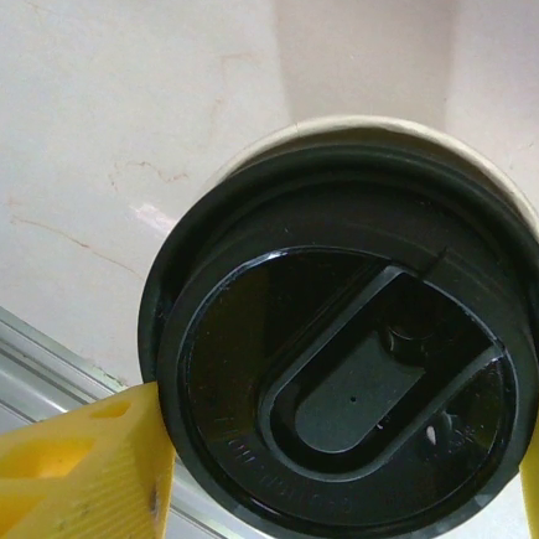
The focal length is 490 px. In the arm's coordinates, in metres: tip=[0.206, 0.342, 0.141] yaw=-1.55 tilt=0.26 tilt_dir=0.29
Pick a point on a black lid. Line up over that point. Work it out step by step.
Black lid: pixel (353, 310)
Where the gripper would land: (349, 415)
Error right in the image ≈ 0.000 m
Error up in the image ≈ 0.023 m
Image right, in the arm's axes = (cos(yaw), sin(yaw)) = (cos(-1.55), sin(-1.55)) = (0.021, -1.000)
Image up, in the arm's axes = (-sin(yaw), cos(yaw)) = (1.000, 0.021)
Move = error right × image right + error up × image up = 0.000 × (0.021, -1.000) + 0.023 × (1.000, 0.021) = (0.023, 0.000) m
New position = tip + move = (0.206, 0.342) + (0.023, 0.000) = (0.229, 0.342) m
Length of the move = √(0.023² + 0.000²) = 0.023 m
Lined up to begin with (within 0.02 m)? 0.023 ≥ 0.02, so no
